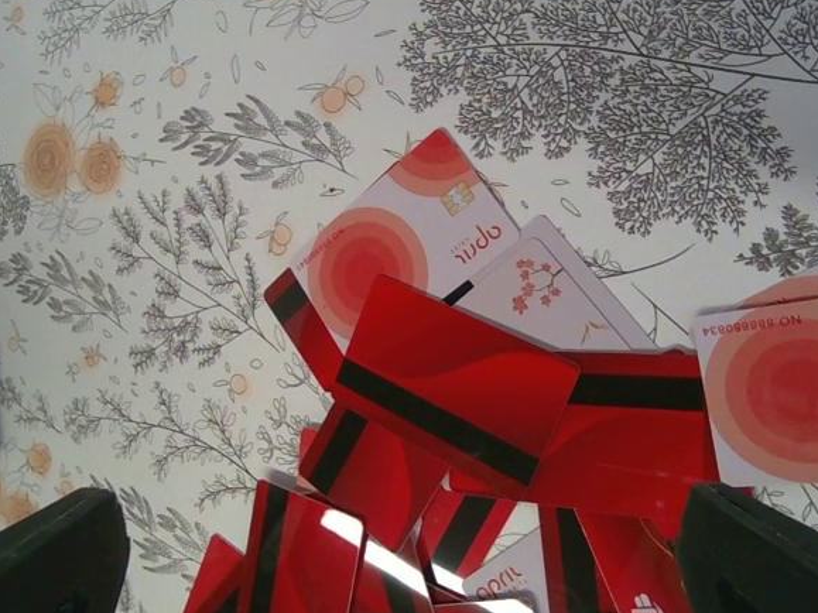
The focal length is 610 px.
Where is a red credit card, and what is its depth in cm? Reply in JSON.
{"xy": [457, 384], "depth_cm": 22.5}
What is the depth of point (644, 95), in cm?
20.1
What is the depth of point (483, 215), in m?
0.223
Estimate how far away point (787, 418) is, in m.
0.182
